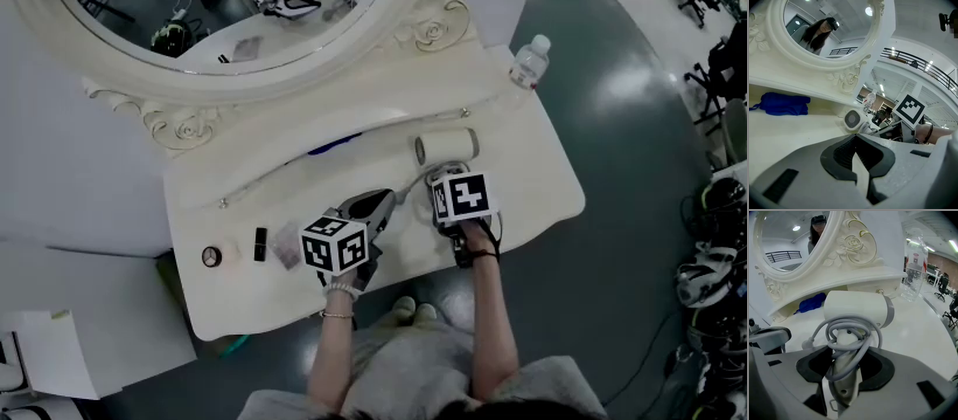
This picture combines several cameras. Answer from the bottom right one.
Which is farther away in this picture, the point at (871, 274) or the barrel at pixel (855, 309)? The point at (871, 274)
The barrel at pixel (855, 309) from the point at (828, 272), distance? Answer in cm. 24 cm
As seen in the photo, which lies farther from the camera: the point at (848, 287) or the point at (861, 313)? The point at (848, 287)
